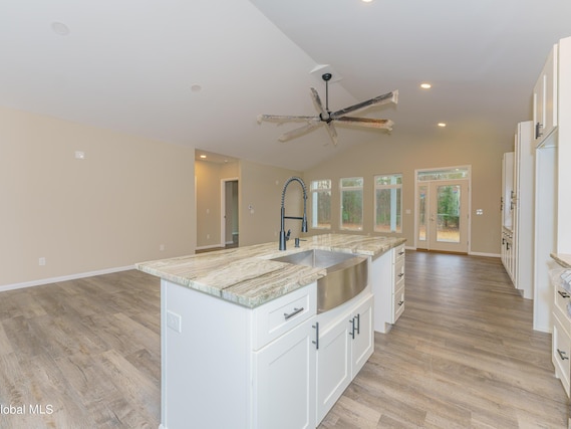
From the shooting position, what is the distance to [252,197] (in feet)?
25.8

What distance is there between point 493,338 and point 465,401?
117 cm

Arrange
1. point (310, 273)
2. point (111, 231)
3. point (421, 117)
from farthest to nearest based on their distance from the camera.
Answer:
point (421, 117)
point (111, 231)
point (310, 273)

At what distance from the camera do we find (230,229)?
890cm

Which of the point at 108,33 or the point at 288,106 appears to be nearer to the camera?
the point at 108,33

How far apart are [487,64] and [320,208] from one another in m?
6.70

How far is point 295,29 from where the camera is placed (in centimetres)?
332

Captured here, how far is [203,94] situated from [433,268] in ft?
17.2

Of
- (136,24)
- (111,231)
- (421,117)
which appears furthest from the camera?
(421,117)

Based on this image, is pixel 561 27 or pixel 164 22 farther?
pixel 164 22

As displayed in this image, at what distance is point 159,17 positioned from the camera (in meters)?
2.95

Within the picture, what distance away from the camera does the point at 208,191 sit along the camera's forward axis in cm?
806

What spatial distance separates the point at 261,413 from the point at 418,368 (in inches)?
61.9

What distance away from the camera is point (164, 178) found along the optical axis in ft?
18.4

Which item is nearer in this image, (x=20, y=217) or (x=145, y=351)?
(x=145, y=351)

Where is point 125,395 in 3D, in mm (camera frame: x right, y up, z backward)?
(-1036, -1169, -1755)

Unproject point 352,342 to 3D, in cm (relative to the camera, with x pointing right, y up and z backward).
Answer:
(44, -85, -188)

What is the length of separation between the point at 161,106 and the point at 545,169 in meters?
4.93

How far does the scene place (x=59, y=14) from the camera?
8.89 ft

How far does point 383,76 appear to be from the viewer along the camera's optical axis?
4.16 metres

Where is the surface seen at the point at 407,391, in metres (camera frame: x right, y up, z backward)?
(0.80, -1.17, -1.89)

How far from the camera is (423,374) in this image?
2.08 meters

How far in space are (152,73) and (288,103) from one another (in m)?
2.55
